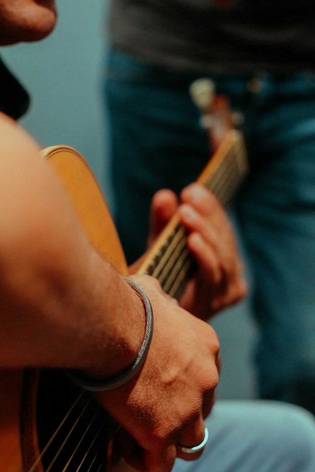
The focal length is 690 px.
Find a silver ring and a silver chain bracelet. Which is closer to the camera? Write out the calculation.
Silver ring: pixel (196, 447), depth ≈ 48.6 cm
Silver chain bracelet: pixel (134, 364), depth ≈ 44.1 cm
Depths: 44.1 < 48.6
Closer: silver chain bracelet
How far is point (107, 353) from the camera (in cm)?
42.5
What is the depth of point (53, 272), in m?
0.39
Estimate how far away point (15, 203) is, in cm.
38.0
